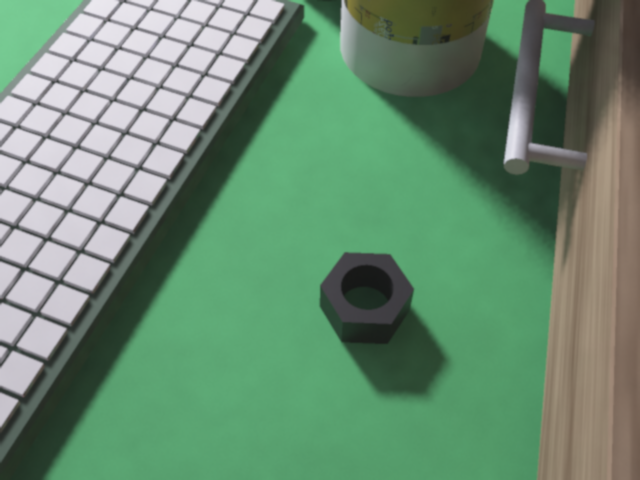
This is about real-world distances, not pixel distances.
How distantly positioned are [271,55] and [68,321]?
203 millimetres

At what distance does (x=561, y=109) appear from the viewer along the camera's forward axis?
1.546 ft

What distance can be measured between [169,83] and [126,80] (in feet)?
0.084

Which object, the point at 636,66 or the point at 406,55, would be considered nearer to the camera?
the point at 636,66

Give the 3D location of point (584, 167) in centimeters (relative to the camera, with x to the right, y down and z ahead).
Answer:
(11.9, -3.3, 36.0)

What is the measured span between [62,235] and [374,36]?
0.660 ft

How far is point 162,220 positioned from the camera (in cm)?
40.6

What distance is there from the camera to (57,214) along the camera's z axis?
0.402 metres

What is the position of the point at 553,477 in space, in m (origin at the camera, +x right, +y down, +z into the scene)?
(0.087, 0.089, 0.300)

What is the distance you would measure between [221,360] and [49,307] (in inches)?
3.29

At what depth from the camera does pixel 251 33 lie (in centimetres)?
48.1

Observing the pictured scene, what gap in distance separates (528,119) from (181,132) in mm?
184

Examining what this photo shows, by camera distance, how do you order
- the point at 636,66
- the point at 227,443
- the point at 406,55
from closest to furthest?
the point at 636,66 < the point at 227,443 < the point at 406,55

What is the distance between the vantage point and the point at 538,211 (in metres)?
0.428

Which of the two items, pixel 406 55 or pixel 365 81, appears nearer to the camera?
pixel 406 55

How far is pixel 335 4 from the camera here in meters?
0.523

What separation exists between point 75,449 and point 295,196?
0.556 ft

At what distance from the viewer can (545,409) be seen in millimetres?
340

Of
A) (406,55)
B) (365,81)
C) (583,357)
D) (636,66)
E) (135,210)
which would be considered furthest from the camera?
(365,81)

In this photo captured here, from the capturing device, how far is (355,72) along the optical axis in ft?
1.587

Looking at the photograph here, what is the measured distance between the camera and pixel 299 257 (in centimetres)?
41.0

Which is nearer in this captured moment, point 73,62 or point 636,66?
point 636,66

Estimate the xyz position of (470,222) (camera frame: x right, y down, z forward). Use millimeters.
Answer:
(80, -9, 423)
